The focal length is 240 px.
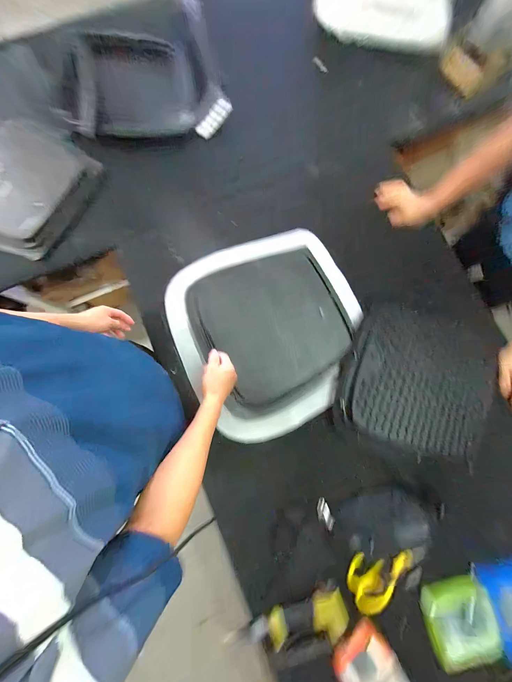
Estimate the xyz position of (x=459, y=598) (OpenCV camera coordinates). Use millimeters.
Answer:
(481, 609, 562)

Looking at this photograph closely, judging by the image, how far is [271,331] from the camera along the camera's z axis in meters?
0.761

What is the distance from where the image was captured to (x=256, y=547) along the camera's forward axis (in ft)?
2.017

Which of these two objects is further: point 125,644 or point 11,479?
point 125,644

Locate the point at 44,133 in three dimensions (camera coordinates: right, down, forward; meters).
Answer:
(-0.691, -0.679, 0.779)

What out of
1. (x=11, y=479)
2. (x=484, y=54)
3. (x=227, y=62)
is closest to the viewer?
(x=11, y=479)

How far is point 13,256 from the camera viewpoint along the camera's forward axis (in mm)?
725

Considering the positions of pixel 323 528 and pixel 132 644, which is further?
pixel 323 528

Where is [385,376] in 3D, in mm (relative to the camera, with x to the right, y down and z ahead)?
(347, 95, 636)

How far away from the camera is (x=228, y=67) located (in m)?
1.105

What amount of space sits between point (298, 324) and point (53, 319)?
0.695 meters

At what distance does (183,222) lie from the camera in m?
1.000

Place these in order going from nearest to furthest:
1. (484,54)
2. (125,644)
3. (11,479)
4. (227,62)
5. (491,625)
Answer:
(11,479) < (125,644) < (491,625) < (484,54) < (227,62)

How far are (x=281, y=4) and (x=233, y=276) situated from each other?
3.476 feet

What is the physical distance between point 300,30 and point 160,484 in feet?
5.302

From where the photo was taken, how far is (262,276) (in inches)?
29.17

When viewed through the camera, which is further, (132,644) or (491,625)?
(491,625)

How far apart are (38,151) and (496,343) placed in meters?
1.616

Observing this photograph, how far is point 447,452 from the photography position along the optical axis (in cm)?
61.6

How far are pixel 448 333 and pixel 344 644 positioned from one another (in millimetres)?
806

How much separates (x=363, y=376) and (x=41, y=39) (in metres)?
1.575

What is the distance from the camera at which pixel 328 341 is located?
70.2 cm

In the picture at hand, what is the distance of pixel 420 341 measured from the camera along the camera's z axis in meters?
0.657
